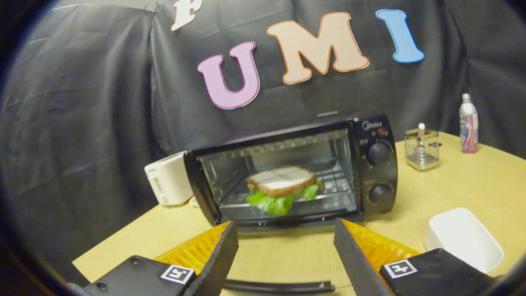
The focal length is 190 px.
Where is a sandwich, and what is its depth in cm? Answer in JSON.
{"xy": [283, 183], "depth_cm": 30.3}
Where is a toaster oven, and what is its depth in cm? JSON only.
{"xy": [360, 157], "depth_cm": 26.3}
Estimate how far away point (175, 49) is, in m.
0.789
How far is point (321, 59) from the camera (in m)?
0.663
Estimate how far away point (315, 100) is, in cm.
72.0
